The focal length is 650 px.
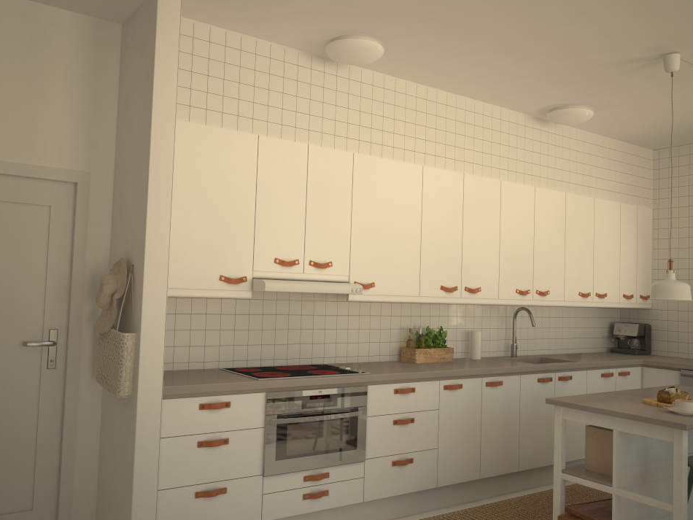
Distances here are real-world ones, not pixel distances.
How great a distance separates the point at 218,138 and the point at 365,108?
42.8 inches

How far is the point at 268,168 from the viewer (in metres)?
3.82

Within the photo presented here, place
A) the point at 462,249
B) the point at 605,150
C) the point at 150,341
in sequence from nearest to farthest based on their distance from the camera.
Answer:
the point at 150,341 < the point at 462,249 < the point at 605,150

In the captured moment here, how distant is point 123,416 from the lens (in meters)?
3.23

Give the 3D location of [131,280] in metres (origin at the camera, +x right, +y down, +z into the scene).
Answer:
(-1.07, 0.10, 3.22)

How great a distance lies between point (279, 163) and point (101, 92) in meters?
1.06

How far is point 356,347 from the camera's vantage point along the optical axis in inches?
180

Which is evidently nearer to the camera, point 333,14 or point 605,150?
point 333,14

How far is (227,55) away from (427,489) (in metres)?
2.95

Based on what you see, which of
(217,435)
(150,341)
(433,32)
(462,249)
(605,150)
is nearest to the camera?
(150,341)

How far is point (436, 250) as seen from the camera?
4580 millimetres

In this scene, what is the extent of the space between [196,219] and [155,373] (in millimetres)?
889

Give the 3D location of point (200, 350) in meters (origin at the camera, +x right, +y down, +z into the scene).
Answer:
(-0.88, 0.55, 3.90)

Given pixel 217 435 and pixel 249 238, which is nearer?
pixel 217 435

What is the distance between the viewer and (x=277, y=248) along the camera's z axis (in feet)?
12.6

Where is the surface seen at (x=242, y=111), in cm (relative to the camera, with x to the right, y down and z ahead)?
(-60, -86, 374)

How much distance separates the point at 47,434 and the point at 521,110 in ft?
13.1

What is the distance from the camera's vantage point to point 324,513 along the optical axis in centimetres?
380

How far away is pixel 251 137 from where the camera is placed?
376cm

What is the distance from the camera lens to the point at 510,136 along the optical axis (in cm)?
507

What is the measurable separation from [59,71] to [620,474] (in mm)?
3657

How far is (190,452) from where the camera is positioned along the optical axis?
327cm

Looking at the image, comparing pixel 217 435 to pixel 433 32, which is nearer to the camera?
pixel 217 435
